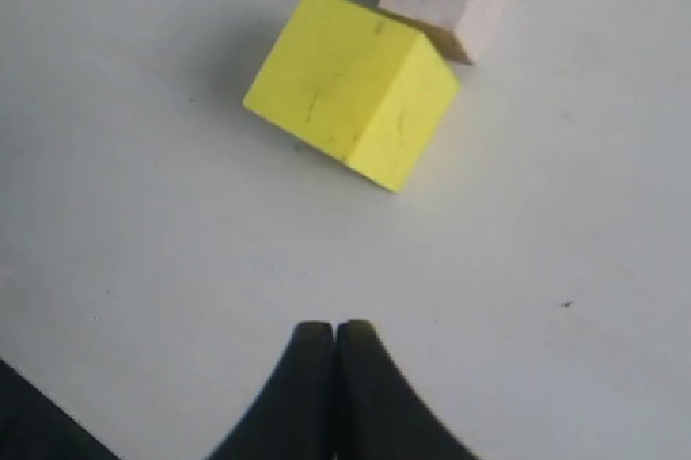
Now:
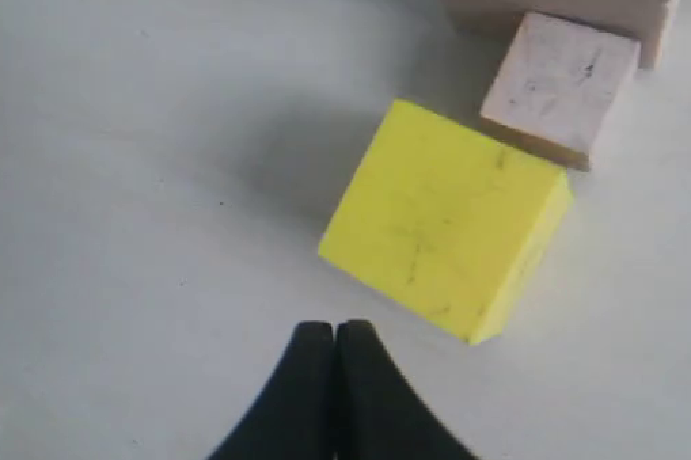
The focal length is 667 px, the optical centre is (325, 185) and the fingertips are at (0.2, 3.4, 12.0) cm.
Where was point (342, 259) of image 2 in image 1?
[260, 107]
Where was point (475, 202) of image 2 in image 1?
[358, 59]
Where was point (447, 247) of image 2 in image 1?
[336, 93]
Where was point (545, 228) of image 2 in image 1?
[420, 93]
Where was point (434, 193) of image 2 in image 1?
[330, 54]
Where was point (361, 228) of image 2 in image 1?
[276, 83]
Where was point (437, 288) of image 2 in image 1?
[327, 123]
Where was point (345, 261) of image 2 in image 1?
[262, 107]
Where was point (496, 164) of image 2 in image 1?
[375, 31]
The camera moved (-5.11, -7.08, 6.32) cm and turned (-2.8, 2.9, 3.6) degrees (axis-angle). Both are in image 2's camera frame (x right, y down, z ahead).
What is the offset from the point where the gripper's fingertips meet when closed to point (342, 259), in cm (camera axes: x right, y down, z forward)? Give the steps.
In image 1: (260, 107)
Lens distortion: small
With the camera's turn undone = (260, 107) rotated by (2.8, -2.9, -3.6) degrees = (219, 79)
Shift in y = 79 − 259 = -180 px
Pixels from centre = 79 − 185 = -106 px
Depth = (focal length × move down − pixels from centre × move ahead) ÷ shift = (667 × (-7.08) − (-106) × 6.32) ÷ (-180) = (-4722.36 − (-669.92)) ÷ (-180) = -4052.44 ÷ (-180) = 22.5 cm
Right of the camera = (x − centre x) × depth ÷ focal length = (342 − 325) × 22.5 ÷ 667 = 0.6 cm
Down from the camera = (y − centre y) × depth ÷ focal length = (259 − 185) × 22.5 ÷ 667 = 2.5 cm
From the fingertips = (right, down, depth) − fingertips = (0.6, 2.5, 22.5) − (0.2, 3.4, 12.0) = (0.4, -0.9, 10.5) cm
Between the fingers? no
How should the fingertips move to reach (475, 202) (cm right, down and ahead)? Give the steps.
In image 1: (358, 59)
Lens distortion: small
With the camera's turn undone = (358, 59) rotated by (2.8, -2.9, -3.6) degrees = (315, 24)
Shift in y = 24 − 202 = -178 px
Pixels from centre = 24 − 185 = -161 px
Depth = (focal length × move down − pixels from centre × move ahead) ÷ shift = (667 × (-7.08) − (-161) × 6.32) ÷ (-178) = (-4722.36 − (-1017.52)) ÷ (-178) = -3704.84 ÷ (-178) = 20.8 cm
Right of the camera = (x − centre x) × depth ÷ focal length = (475 − 325) × 20.8 ÷ 667 = 4.7 cm
Down from the camera = (y − centre y) × depth ÷ focal length = (202 − 185) × 20.8 ÷ 667 = 0.5 cm
From the fingertips = (right, down, depth) − fingertips = (4.7, 0.5, 20.8) − (0.2, 3.4, 12.0) = (4.5, -2.9, 8.8) cm
Between the fingers? no
